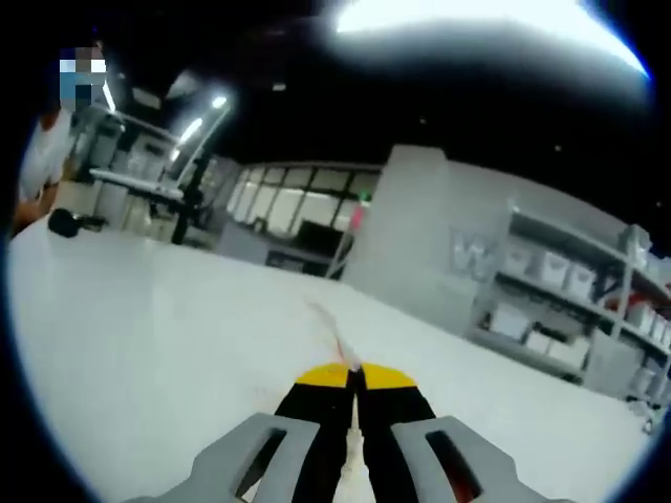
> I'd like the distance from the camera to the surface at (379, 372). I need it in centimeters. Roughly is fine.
9 cm
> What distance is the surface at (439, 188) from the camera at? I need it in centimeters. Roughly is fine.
252 cm
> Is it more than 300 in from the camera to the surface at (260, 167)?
no
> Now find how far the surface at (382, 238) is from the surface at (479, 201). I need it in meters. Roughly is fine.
1.32 m
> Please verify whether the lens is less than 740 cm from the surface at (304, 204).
yes
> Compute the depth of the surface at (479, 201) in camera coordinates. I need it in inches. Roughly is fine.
90 in
